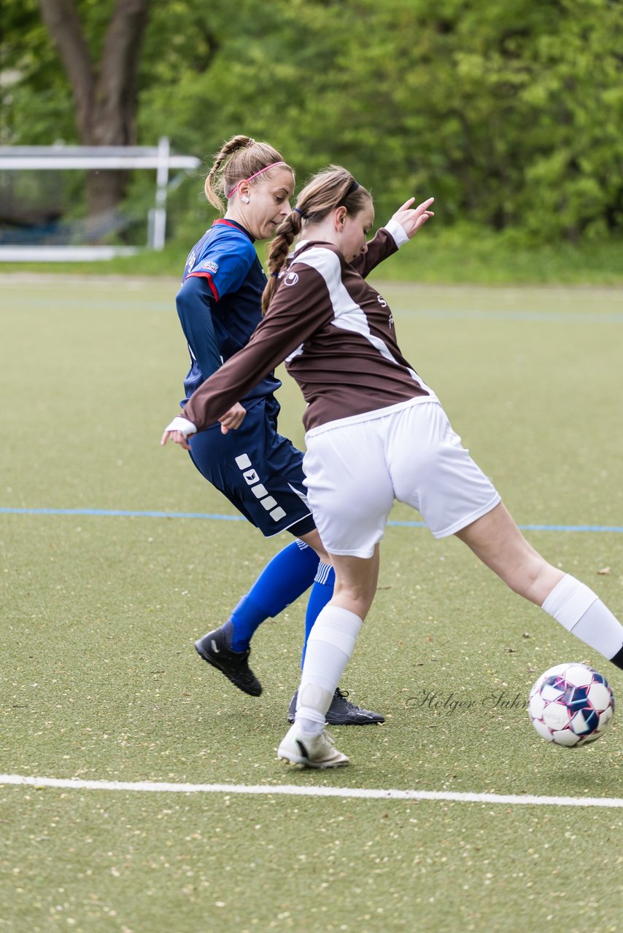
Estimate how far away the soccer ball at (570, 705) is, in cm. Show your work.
Edges: (528, 705), (614, 705)
Real span ≈ 25.5 cm
Span in pixels = 614 − 528 = 86 px
Focal length ≈ 2520 px
Depth = focal length × real span ÷ span in pixels = 2520 × 25.5 ÷ 86 = 747.2 cm
